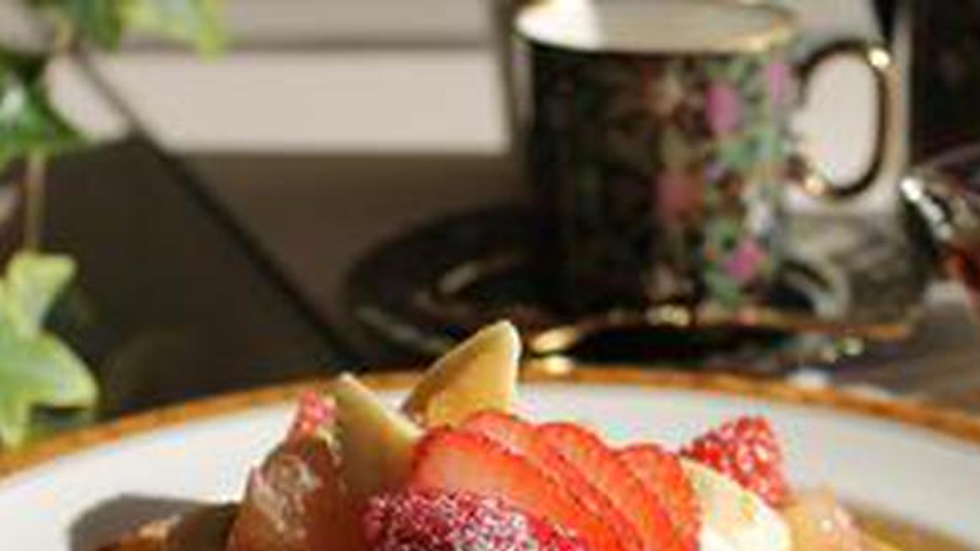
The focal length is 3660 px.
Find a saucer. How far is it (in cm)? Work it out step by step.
Position in the image: (756, 338)
Edges: (345, 293), (918, 303)
Span in pixels = √((918 - 345)² + (303 - 293)²) = 573 px
Real span ≈ 13.2 cm
Depth = focal length × real span / span in pixels = 3660 × 13.2 / 573 = 84.3 cm
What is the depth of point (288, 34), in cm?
115.7
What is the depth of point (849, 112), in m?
1.041
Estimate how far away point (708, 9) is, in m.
0.884
